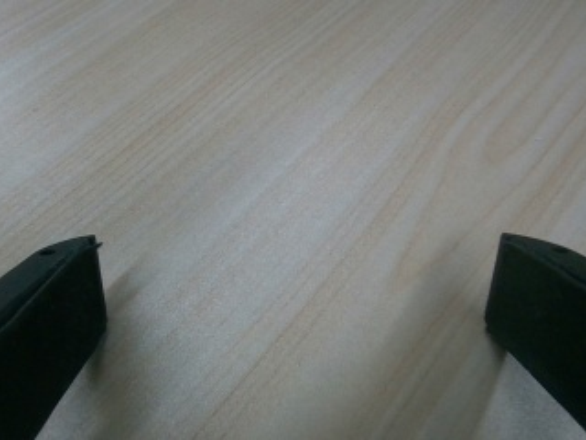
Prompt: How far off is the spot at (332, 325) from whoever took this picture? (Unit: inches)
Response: about 4.1in

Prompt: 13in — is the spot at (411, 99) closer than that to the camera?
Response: yes

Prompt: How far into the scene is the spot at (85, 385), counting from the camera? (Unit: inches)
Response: about 3.6in

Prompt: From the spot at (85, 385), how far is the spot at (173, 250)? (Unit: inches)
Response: about 1.6in

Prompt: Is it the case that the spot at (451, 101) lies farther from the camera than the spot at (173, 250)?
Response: yes

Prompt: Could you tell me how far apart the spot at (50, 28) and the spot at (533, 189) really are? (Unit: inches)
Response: about 7.0in

